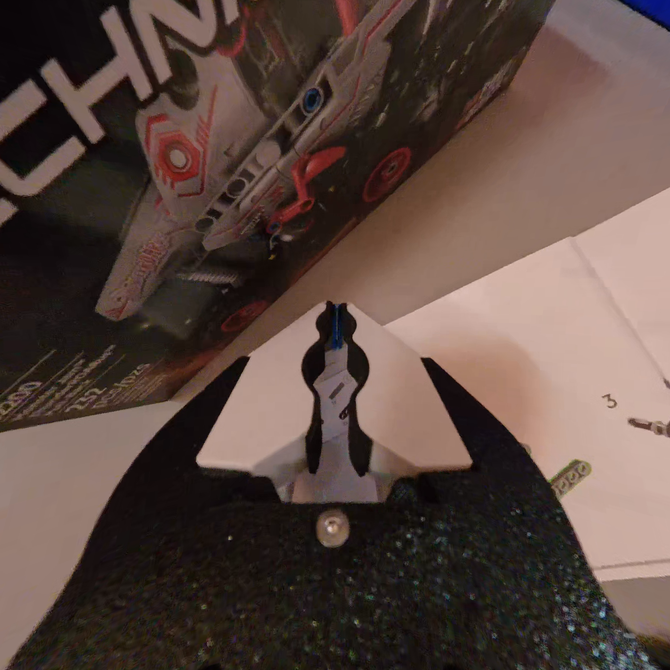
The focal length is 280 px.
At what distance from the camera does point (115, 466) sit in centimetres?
15.4

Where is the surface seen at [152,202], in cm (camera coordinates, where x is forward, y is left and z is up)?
(6.1, 4.0, 2.9)

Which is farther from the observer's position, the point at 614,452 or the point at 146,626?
the point at 614,452

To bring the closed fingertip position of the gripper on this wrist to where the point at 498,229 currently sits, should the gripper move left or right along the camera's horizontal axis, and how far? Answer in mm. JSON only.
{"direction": "right", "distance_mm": 88}

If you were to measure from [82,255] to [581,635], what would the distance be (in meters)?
0.107

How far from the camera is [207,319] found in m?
0.117

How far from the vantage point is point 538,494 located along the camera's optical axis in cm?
5.9

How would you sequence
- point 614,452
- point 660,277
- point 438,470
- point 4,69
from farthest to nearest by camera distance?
point 660,277, point 614,452, point 438,470, point 4,69

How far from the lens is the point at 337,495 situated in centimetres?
14.3

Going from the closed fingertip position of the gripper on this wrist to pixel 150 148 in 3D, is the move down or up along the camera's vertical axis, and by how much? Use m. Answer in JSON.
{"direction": "up", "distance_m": 0.021}

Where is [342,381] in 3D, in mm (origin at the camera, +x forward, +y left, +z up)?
(149, -4, -25)

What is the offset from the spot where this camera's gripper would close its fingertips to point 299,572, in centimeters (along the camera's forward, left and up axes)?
(-10.8, 0.6, -5.2)

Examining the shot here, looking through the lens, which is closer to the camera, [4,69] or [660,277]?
[4,69]

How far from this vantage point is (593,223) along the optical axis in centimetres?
14.7

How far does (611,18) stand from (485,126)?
0.310 ft

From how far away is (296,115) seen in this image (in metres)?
0.070

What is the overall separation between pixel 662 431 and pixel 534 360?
4.7 cm

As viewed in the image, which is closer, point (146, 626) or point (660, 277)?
point (146, 626)

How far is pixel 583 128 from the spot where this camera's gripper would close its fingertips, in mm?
168

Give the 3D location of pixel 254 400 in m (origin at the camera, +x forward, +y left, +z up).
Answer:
(0.080, 0.023, -0.019)

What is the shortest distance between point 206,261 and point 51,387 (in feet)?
0.191

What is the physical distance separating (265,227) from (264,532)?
0.284 feet

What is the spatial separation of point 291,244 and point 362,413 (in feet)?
0.254

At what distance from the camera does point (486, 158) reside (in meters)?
0.157

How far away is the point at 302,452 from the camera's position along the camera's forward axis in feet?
0.235

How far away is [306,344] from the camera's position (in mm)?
104

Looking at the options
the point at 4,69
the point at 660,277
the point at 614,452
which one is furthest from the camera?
the point at 660,277
